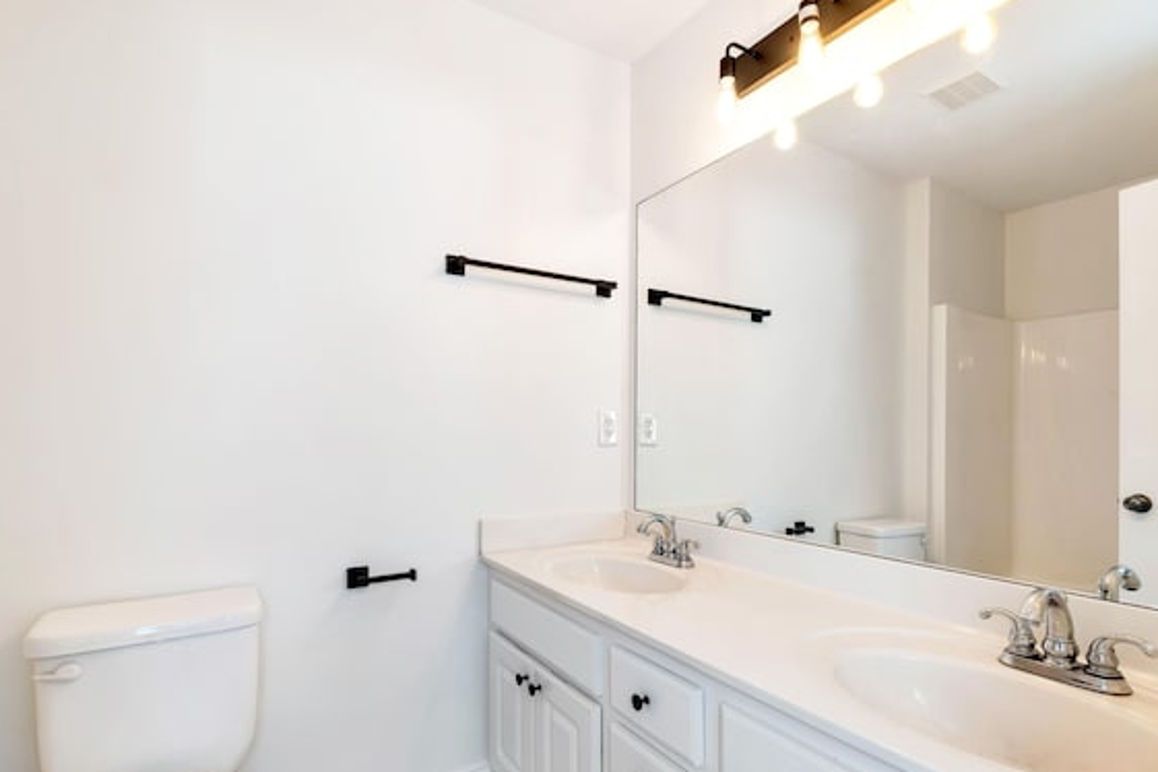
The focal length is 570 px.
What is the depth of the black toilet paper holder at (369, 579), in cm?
158.5
